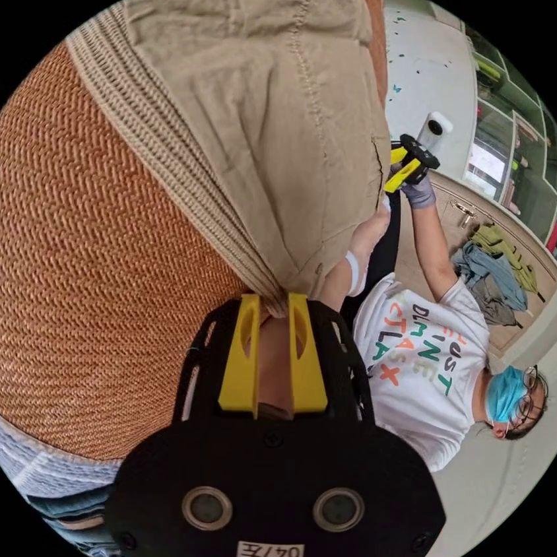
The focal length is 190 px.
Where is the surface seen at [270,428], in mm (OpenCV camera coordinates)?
(-2, 46, 46)

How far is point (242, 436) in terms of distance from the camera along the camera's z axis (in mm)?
43

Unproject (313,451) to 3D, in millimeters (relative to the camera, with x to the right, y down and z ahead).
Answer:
(11, 50, 39)

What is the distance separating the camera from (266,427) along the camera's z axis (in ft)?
0.150

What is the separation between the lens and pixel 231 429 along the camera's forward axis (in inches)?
1.76

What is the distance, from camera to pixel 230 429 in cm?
4.4

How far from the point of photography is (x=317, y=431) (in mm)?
45

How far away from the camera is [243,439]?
4.2cm

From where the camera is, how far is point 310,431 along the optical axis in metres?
0.045

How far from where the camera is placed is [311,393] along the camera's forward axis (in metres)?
0.063
